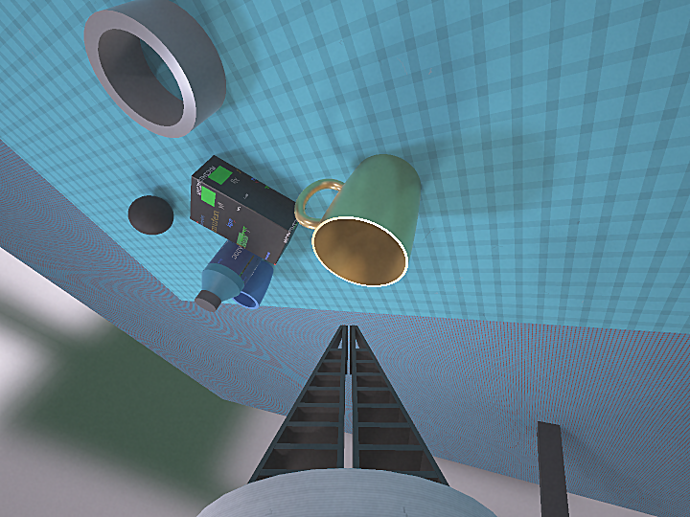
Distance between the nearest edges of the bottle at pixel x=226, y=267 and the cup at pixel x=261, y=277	0.2 inches
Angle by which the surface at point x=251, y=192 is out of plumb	0°
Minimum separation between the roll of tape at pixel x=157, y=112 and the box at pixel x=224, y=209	1.8 inches
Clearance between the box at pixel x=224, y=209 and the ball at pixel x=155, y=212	2.7 inches
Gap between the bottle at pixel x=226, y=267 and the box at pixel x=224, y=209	0.8 inches
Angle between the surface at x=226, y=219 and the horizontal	0°
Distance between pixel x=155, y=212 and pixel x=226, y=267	5.2 inches
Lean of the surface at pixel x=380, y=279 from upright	1°
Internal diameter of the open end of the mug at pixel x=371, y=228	3.1 inches
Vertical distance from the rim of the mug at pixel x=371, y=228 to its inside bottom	3.8 inches
